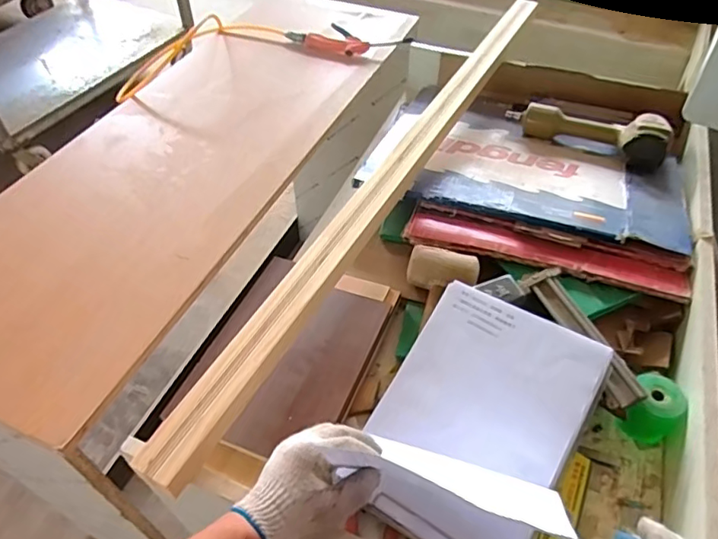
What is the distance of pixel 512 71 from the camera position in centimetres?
106.9

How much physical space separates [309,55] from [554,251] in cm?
68.4

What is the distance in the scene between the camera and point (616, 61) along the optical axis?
3.808 feet

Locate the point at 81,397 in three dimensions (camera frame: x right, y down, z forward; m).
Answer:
(-0.321, 0.148, 0.614)

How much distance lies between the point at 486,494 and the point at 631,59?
42.07 inches

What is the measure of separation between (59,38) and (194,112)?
1.909m

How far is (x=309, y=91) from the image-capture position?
1.032 m

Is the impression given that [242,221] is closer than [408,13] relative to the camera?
Yes

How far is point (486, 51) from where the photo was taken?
3.406 feet

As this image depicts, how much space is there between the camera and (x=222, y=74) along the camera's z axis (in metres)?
1.083

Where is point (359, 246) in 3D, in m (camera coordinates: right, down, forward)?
(0.001, -0.032, 0.729)

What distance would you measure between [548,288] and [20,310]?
0.700m

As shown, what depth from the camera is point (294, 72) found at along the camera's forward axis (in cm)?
108.8

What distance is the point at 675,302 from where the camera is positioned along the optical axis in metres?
0.735

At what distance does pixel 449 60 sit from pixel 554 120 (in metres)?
0.280

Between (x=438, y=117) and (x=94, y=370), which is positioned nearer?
(x=94, y=370)

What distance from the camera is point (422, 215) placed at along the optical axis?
832 millimetres

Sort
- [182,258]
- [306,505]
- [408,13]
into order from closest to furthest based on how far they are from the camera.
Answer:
1. [306,505]
2. [182,258]
3. [408,13]

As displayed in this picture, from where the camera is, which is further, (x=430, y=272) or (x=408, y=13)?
(x=408, y=13)

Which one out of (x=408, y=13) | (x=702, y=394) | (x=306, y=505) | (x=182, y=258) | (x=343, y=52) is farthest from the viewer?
(x=408, y=13)

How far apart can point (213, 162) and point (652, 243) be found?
70.0 cm

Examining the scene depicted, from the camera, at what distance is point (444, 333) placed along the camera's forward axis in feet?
2.246

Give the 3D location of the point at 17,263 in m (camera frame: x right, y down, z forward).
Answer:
(-0.477, -0.008, 0.743)
